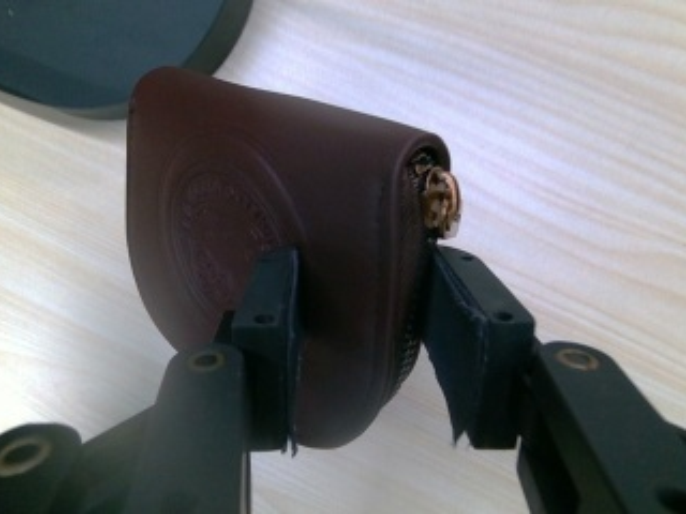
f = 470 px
> what is distance of the spot at [118, 97] to the camera
(Unit: centimeters) Answer in a sentence.
The distance between the lens and the spot at [118, 97] is 22.4 cm.
> What's the depth to the spot at [624, 110], in centimeters? Answer in a sentence.
From the look of it, the spot at [624, 110] is 22.4 cm from the camera.
> Need depth of the spot at [682, 155] from the camera. (Unit: centimeters) Answer in a sentence.
From the viewpoint of this photo, the spot at [682, 155] is 22.6 cm away.
> the depth at the spot at [241, 22], in centimeters? Answer in a sentence.
The spot at [241, 22] lies at roughly 21.6 cm from the camera.
